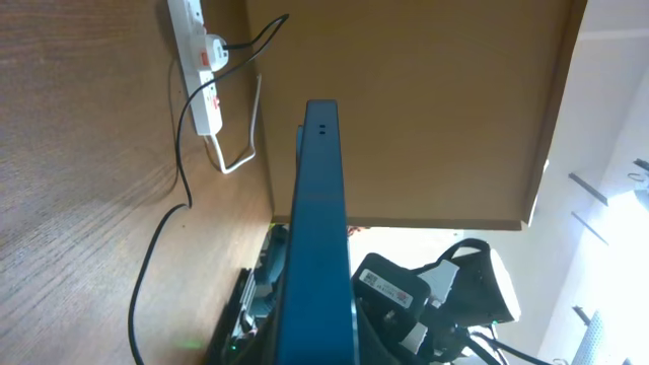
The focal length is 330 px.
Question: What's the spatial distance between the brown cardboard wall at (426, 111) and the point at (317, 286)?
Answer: 34.0 inches

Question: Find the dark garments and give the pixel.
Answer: I'd need a view that shows the dark garments, and this one doesn't.

